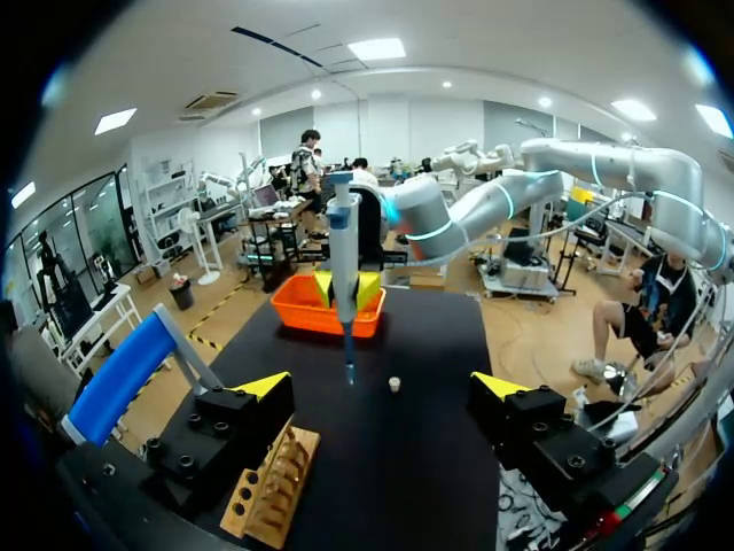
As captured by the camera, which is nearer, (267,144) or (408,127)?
(408,127)

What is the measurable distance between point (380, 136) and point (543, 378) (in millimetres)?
4932

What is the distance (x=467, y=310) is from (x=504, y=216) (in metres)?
0.331

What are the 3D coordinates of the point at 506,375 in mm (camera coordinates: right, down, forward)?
(808, 560, 1325)

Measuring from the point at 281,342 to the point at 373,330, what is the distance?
24.7 cm

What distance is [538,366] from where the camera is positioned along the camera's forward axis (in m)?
1.342

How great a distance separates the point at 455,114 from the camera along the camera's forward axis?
152.94 inches

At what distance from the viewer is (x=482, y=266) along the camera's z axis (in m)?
2.329

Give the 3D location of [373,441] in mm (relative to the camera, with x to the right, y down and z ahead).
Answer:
(-10, 276, 376)

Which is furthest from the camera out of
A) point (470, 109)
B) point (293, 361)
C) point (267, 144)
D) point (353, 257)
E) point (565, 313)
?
point (267, 144)

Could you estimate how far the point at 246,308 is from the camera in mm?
2041

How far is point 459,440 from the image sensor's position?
364 millimetres

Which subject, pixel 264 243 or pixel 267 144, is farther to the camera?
pixel 267 144

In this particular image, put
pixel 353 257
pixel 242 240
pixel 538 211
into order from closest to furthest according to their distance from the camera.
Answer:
pixel 353 257, pixel 538 211, pixel 242 240

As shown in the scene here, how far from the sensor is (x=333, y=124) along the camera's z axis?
452.1 centimetres

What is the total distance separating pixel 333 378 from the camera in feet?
1.659

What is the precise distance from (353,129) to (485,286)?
4.525 m

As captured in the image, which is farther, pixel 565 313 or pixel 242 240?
pixel 242 240

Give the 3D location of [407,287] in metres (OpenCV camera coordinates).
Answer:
(0.253, 0.000, 2.135)

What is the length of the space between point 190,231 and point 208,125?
127.73 inches

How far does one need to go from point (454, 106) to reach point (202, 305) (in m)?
5.457

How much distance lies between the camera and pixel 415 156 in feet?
14.869

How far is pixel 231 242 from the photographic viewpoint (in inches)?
144.03
